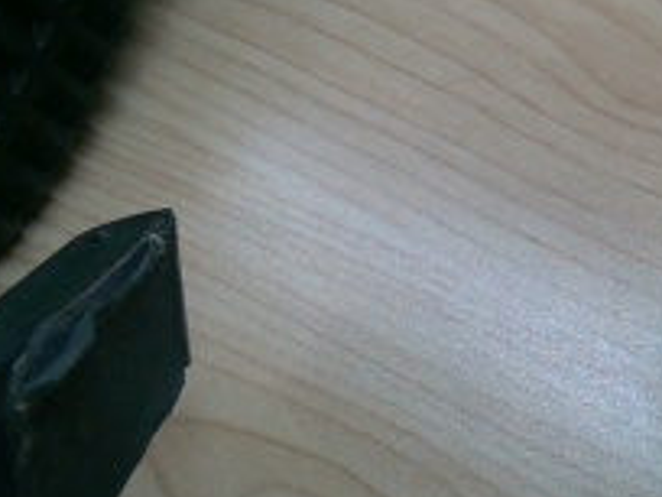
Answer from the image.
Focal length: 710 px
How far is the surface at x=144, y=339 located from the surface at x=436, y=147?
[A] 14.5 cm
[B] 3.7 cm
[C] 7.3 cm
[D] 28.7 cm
C
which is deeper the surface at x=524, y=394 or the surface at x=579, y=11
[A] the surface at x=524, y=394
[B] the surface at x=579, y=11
B
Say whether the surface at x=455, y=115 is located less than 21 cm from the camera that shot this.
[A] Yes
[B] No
A
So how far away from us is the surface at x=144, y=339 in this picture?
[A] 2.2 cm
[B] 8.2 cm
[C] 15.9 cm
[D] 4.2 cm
B
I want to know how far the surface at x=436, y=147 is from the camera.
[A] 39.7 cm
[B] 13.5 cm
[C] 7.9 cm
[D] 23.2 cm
B
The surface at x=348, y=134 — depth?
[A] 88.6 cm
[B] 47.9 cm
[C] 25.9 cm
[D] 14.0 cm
D
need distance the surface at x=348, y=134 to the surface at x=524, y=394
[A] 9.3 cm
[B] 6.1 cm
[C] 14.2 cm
B
